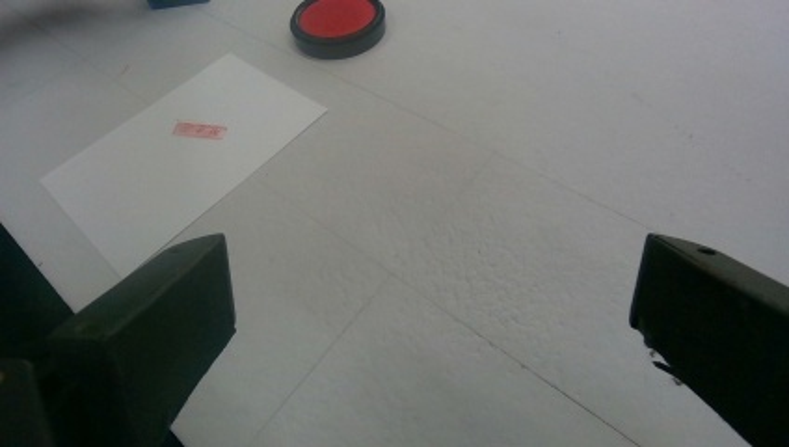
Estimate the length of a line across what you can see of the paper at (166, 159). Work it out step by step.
Physical span ~ 14.5 cm
Edge pixels: (82, 229), (267, 77)
Span in the image = sqrt((267 - 82)**2 + (229 - 77)**2) = 239 px
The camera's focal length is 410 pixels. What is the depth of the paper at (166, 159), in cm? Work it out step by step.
Distance = focal length * physical span / span in the image = 410 * 14.5 / 239 = 24.9 cm
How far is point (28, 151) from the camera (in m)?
0.258
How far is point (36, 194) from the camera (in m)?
0.238
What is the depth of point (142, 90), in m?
0.281
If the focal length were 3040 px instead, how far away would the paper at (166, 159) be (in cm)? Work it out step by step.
Distance = focal length * physical span / span in the image = 3040 * 14.5 / 239 = 184.4 cm
